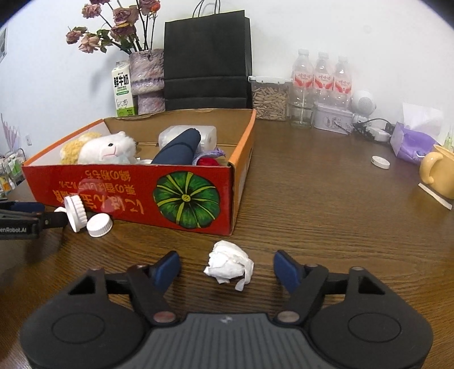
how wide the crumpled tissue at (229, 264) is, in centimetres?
3
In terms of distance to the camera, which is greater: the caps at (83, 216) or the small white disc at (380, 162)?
small white disc
